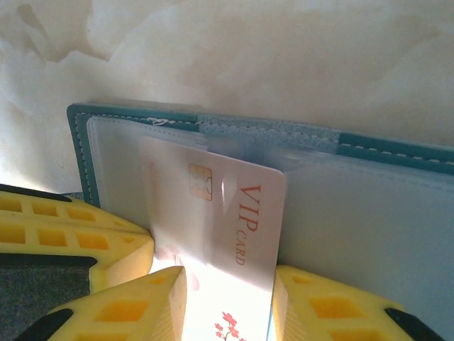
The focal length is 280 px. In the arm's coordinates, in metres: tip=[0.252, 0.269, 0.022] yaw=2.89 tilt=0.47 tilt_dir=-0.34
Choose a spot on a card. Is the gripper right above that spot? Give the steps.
Card: pixel (215, 205)
Spot straight below the gripper: (232, 274)
Error right in the image ≈ -0.006 m
Error up in the image ≈ 0.025 m
Image right, in the arm's axes = (cos(yaw), sin(yaw)) = (cos(2.89), sin(2.89)) = (-0.969, 0.249)
Image up, in the arm's axes = (-sin(yaw), cos(yaw)) = (-0.249, -0.969)
Move = error right × image right + error up × image up = -0.006 × (-0.969, 0.249) + 0.025 × (-0.249, -0.969) = (0.000, -0.026) m
Goal = tip + move = (0.252, 0.269) + (0.000, -0.026) = (0.252, 0.243) m
Length of the move = √(0.000² + (-0.026)²) = 0.026 m
Lined up (within 0.02 m)? 0.026 ≥ 0.02, so no
